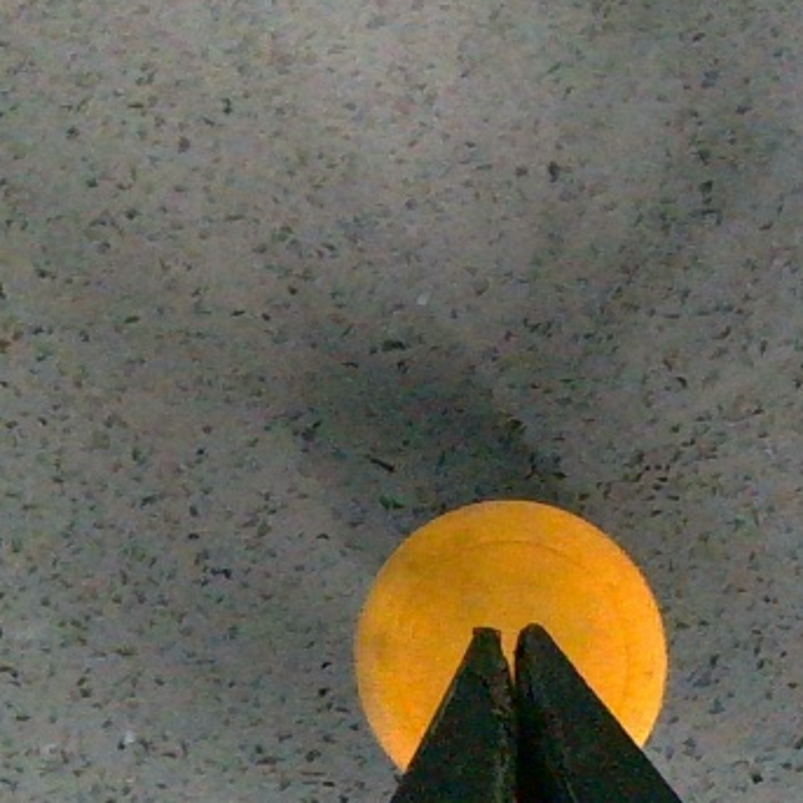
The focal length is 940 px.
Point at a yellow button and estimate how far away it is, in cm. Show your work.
Position in the image: (506, 565)
Edge pixels: (356, 644), (659, 614)
Apparent size = sqrt((659 - 356)^2 + (644 - 614)^2) = 304 px
True size: about 3.8 cm
Distance from the camera = focal length * true size / apparent size = 940 * 3.8 / 304 = 11.8 cm
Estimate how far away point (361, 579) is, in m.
0.181
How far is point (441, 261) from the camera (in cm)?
18.6
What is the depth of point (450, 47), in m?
0.190
